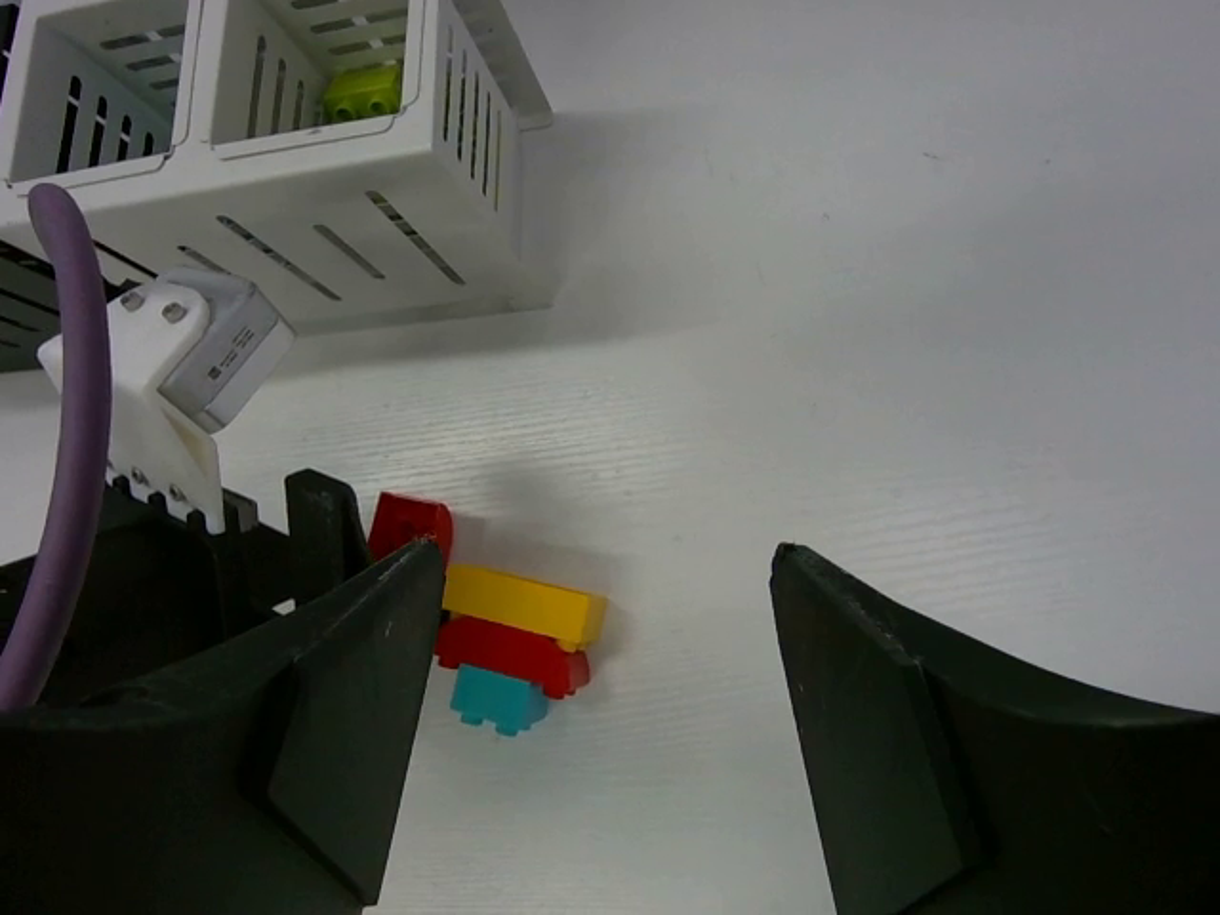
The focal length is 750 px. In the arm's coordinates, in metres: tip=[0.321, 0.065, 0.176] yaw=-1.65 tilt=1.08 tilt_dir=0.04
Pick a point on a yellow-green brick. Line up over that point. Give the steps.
Yellow-green brick: pixel (365, 86)
Where the gripper would land: (706, 590)
Error right in the image ≈ -0.129 m
Error up in the image ≈ 0.209 m
Image right, in the arm's axes = (cos(yaw), sin(yaw)) = (cos(-1.65), sin(-1.65)) = (-0.079, -0.997)
Image up, in the arm's axes = (-sin(yaw), cos(yaw)) = (0.997, -0.079)
Move = error right × image right + error up × image up = -0.129 × (-0.079, -0.997) + 0.209 × (0.997, -0.079) = (0.219, 0.112) m
Goal = tip + move = (0.321, 0.065) + (0.219, 0.112) = (0.540, 0.177) m
Distance to move = √(0.219² + 0.112²) = 0.246 m
Lined up to begin with (within 0.02 m)? 0.246 ≥ 0.02, so no
